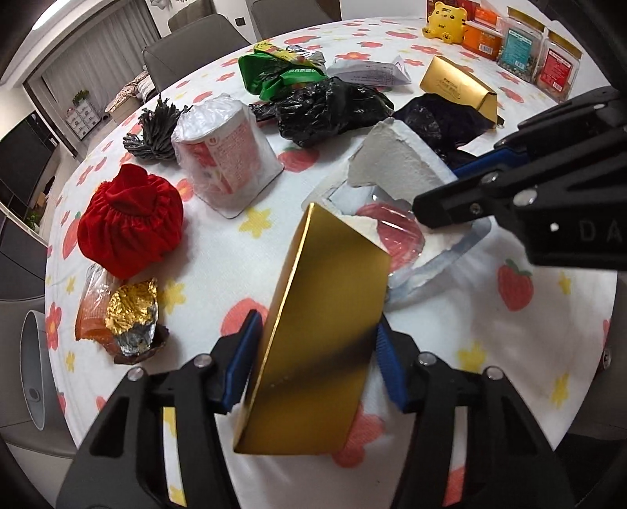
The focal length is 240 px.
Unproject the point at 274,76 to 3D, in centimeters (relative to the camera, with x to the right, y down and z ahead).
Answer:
(-4.0, -17.5, 18.7)

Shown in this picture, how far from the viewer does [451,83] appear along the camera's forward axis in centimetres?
17.7

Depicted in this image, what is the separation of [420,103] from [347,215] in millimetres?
87

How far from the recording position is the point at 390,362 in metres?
0.082

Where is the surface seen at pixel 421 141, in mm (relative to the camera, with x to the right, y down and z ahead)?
(53, -57, 103)

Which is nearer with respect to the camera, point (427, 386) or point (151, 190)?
point (427, 386)

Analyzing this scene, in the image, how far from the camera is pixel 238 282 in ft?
0.457

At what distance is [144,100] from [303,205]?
248.0 cm

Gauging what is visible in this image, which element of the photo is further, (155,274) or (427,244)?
(155,274)

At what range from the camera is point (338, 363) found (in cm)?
9.3

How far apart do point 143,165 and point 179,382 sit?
273mm

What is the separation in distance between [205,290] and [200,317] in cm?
1.8

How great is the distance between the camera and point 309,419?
0.082 meters

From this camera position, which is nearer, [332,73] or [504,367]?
[504,367]

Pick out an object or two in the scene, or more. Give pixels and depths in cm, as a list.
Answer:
- gold box [318, 313]: 9.2 cm

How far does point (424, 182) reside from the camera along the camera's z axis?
0.106 metres

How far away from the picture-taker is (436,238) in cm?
10.6

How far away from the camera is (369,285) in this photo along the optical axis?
4.21 inches
